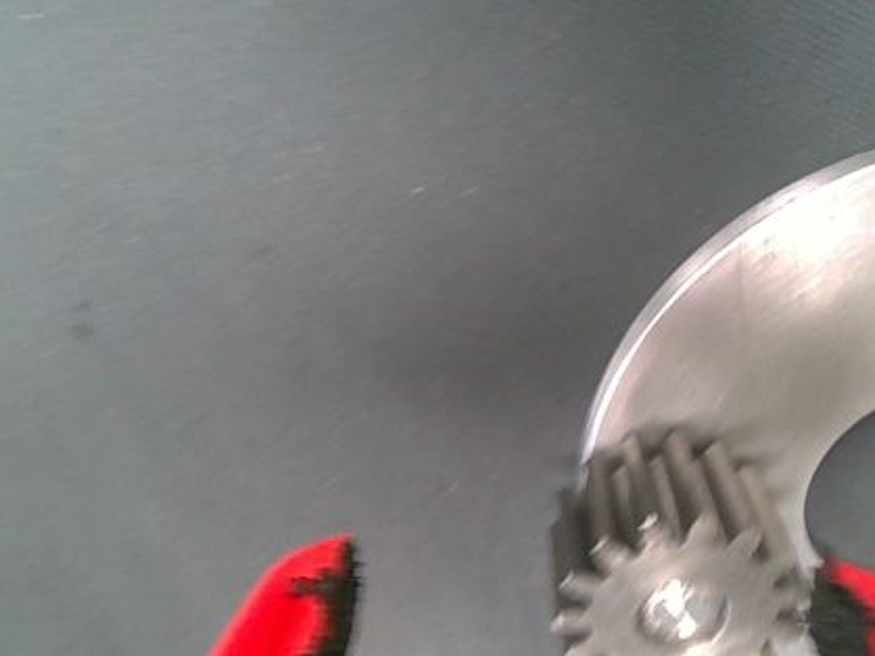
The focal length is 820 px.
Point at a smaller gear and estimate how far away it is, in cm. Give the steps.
Location: (677, 577)
Edges: (556, 567), (796, 567)
Apparent size = 796 - 556 = 240 px
True size ~ 4.1 cm
Depth = focal length * true size / apparent size = 820 * 4.1 / 240 = 14.0 cm
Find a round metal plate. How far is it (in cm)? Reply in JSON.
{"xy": [859, 291], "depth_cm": 14.0}
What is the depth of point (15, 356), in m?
0.153
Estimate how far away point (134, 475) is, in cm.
16.6
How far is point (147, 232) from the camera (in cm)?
14.2
